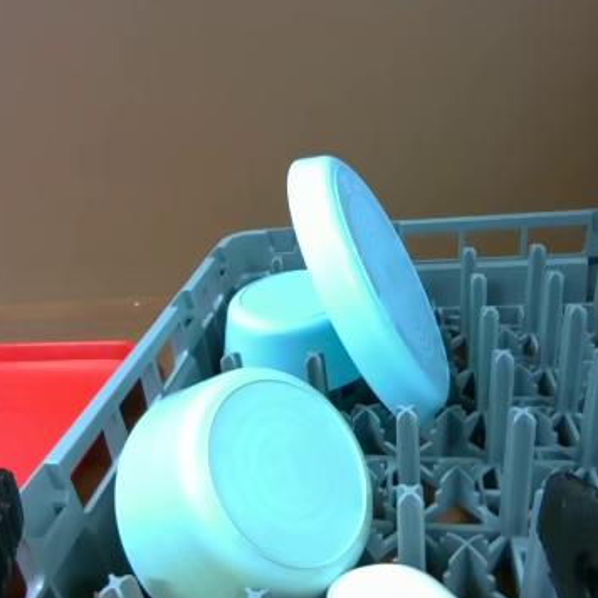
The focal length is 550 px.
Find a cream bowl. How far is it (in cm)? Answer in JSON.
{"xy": [244, 484], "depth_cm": 21.4}
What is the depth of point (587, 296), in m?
0.486
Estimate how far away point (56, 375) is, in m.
0.515
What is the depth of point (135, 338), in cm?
57.1
